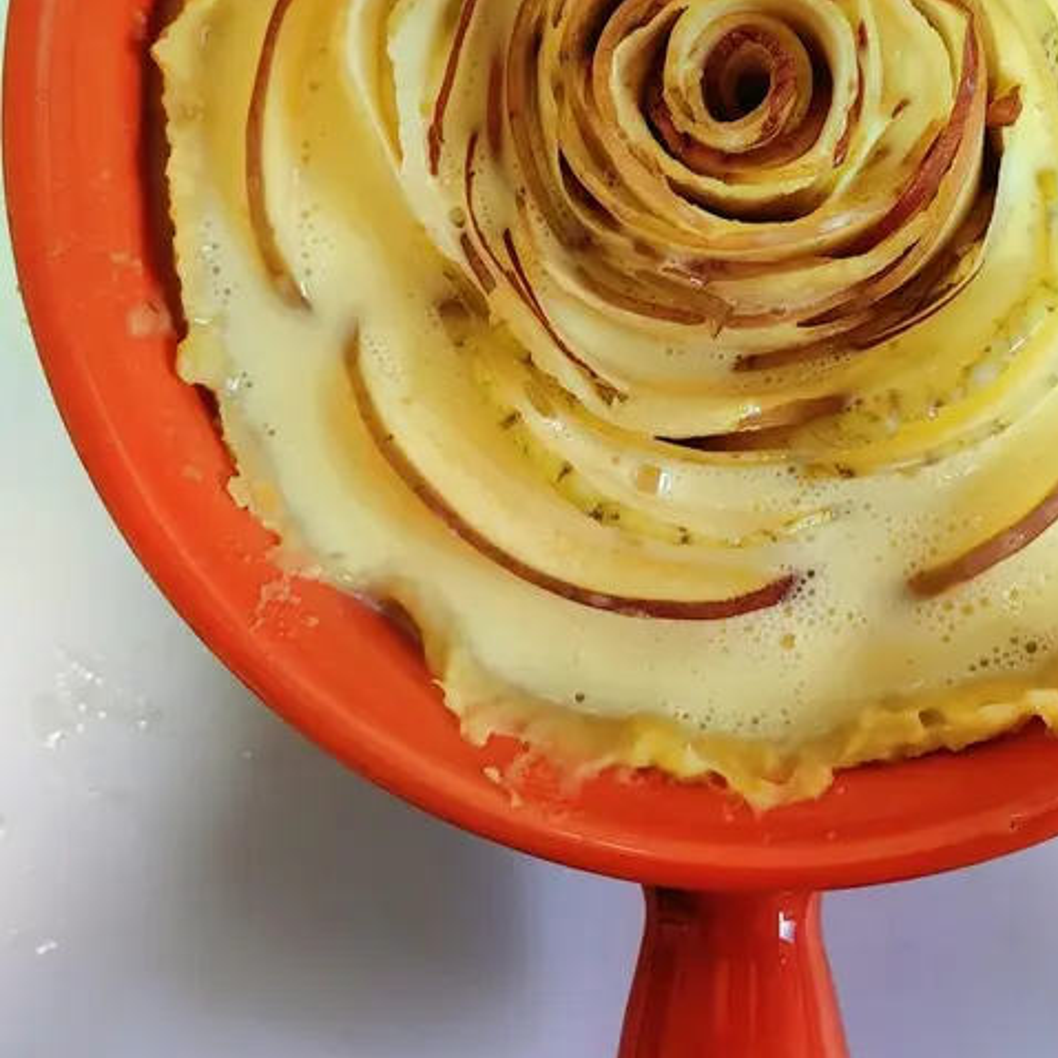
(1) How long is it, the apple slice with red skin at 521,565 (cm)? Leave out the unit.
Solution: 6.4
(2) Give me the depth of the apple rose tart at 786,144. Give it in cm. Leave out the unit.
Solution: 34.2
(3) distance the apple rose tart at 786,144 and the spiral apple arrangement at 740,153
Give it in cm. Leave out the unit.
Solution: 0.6
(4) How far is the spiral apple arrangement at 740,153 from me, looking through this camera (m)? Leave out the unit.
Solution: 0.341
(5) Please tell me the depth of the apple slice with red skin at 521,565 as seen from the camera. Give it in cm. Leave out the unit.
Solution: 35.9
